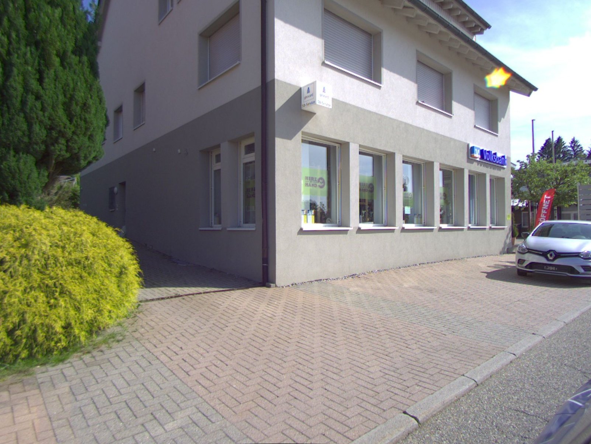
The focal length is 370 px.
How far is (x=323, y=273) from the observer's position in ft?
26.2

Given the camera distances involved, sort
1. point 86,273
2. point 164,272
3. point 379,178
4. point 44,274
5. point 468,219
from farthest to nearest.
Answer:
point 468,219, point 379,178, point 164,272, point 86,273, point 44,274

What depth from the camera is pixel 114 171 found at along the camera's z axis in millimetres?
15221

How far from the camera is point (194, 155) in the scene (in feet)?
31.8

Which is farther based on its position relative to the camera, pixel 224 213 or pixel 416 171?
pixel 416 171

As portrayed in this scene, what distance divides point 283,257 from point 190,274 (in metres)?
2.32

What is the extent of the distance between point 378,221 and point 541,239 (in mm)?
3909

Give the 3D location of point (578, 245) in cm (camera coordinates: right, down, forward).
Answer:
(638, 50, 849)

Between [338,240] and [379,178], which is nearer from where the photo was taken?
[338,240]

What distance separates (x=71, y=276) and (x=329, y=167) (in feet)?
21.6

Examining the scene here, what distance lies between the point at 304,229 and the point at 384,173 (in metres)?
3.63

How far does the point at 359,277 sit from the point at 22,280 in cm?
644

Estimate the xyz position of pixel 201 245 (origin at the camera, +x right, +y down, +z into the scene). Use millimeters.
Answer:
(-2426, 596, 9431)

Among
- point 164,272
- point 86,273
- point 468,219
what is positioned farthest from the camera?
point 468,219

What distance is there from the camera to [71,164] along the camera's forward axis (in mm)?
5619

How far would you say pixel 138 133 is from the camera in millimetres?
12943

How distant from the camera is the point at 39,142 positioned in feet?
16.5

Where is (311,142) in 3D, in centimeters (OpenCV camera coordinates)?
(45, -210, 1007)

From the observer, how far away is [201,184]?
31.3 feet

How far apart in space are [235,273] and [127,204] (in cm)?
783

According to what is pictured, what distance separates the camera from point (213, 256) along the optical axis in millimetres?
9020

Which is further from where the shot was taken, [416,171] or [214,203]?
[416,171]

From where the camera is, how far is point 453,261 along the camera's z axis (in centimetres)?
1116
